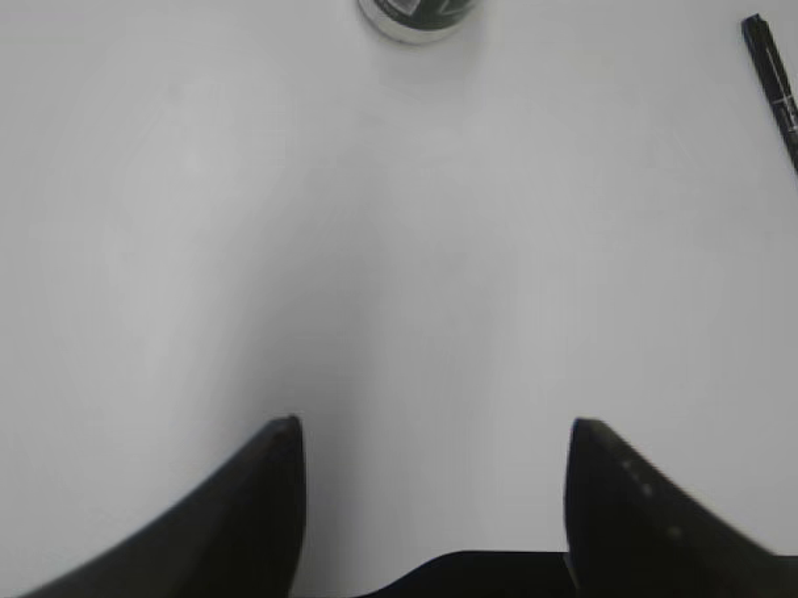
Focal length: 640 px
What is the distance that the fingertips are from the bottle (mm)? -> 226
